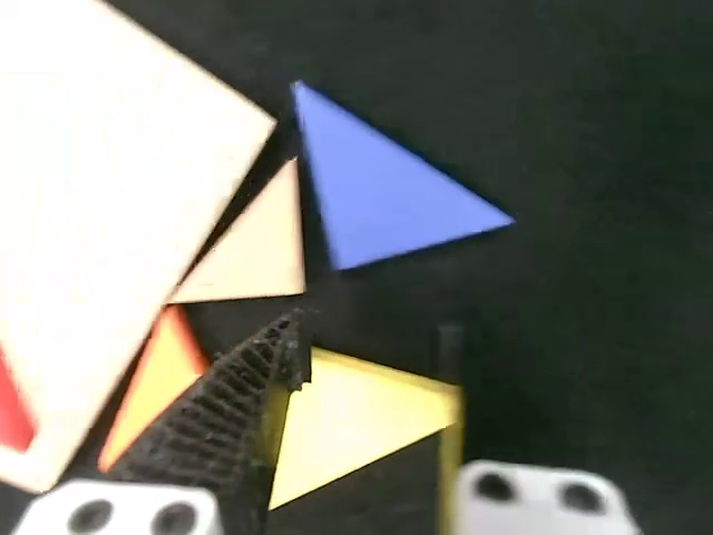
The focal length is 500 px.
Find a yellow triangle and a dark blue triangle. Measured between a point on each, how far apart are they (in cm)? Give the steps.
Yellow triangle: at (357, 418), depth: about 15.2 cm
Dark blue triangle: at (379, 190), depth: about 13.1 cm
Offset across the image: about 6.6 cm
Depth offset = 15.2 - 13.1 = 2.1 cm
Straight-line distance = sqrt(offset across the image^2 + depth offset^2) = sqrt(6.6^2 + 2.1^2) = 6.9 cm
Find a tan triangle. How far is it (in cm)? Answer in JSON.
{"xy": [257, 251], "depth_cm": 13.4}
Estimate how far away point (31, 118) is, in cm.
12.0
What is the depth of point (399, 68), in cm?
13.2
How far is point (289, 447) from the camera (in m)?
0.152
